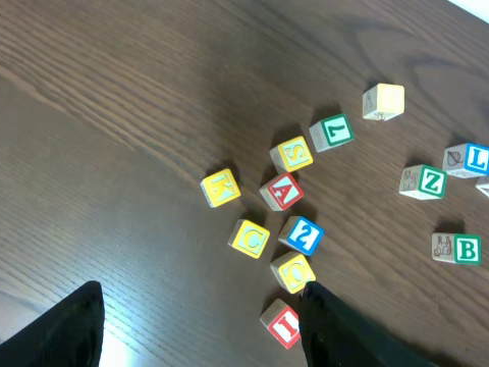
Euclidean distance to the yellowish cube at (290, 153) from fingertips	26.8 centimetres
the yellow-faced block at (220, 188) approach depth from the fingertips	22.3 centimetres
required lateral move for the yellow-faced block at (220, 188)	Right
the yellowish block at (290, 266) approach-axis distance ahead of gripper	18.7 centimetres
fingertip-to-yellowish block at (290, 266) lateral offset	Right 9.1 centimetres
